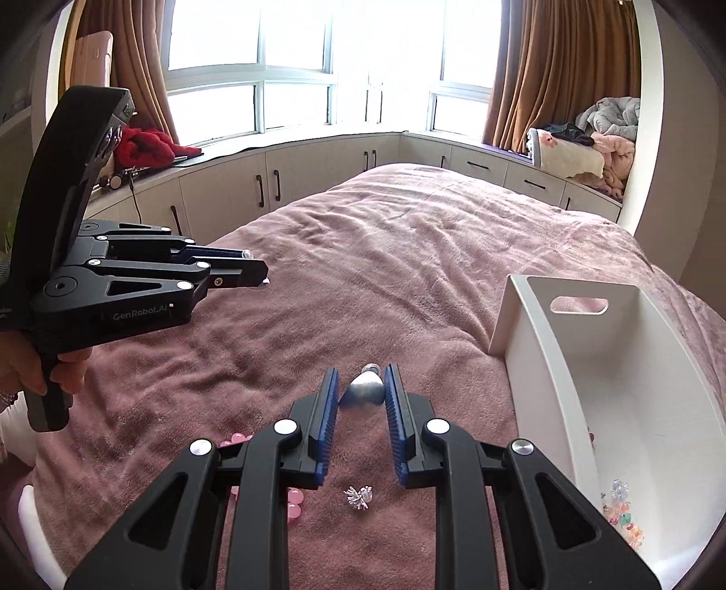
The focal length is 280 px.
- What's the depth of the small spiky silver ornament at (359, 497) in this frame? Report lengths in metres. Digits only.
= 0.164
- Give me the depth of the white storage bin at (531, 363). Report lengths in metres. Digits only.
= 0.189
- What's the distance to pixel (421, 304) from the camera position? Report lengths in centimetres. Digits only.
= 32.2
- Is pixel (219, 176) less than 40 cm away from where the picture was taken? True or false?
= false
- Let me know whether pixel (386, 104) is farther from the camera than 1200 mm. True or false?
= true
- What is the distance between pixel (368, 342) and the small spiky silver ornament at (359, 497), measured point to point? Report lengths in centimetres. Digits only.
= 14.7
